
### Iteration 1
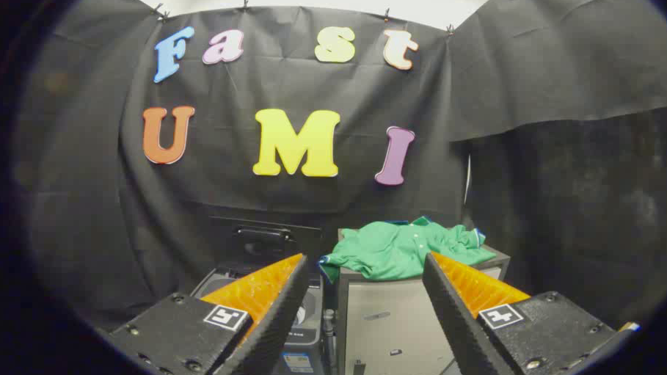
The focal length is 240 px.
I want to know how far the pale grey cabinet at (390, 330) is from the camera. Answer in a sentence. The pale grey cabinet at (390, 330) sits about 445 millimetres away.

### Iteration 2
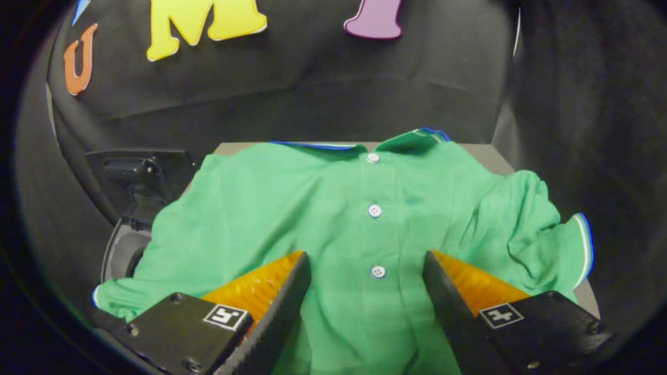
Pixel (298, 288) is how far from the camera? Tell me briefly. Estimated at 115 millimetres.
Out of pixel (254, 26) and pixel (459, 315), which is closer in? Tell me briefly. Pixel (459, 315).
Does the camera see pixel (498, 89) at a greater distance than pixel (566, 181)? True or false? true

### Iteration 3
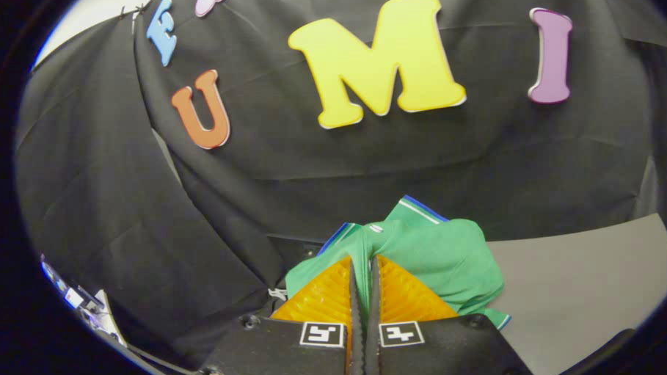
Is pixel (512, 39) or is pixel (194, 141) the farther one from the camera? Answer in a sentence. Pixel (194, 141) is the more distant one.
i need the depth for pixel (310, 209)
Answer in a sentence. It's about 807 millimetres away.
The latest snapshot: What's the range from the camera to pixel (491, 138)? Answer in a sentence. The camera is 470 millimetres from pixel (491, 138).
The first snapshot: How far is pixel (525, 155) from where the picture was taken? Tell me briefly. Somewhere near 616 millimetres.

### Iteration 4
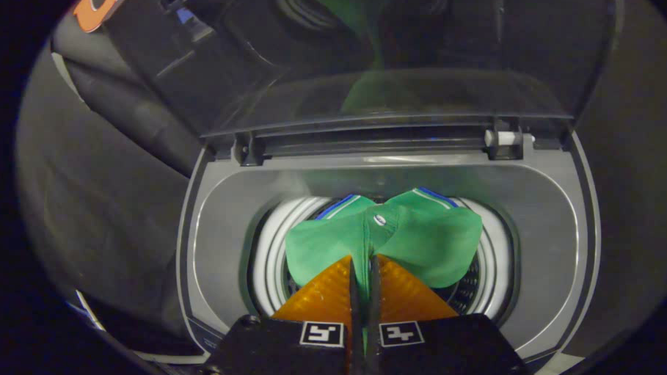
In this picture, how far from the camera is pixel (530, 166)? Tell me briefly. 133 millimetres.
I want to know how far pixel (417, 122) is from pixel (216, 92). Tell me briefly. approx 165 millimetres
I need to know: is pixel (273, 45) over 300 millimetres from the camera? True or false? false
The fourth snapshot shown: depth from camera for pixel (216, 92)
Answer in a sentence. I'd estimate 164 millimetres.
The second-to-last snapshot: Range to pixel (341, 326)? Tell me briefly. About 67 millimetres.
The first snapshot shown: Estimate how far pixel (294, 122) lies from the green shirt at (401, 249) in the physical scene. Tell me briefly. Approximately 730 millimetres.
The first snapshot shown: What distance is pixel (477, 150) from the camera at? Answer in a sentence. The camera is 905 millimetres from pixel (477, 150).
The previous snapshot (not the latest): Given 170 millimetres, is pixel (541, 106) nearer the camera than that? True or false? false
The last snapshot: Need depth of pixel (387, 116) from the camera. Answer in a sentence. That's 161 millimetres.
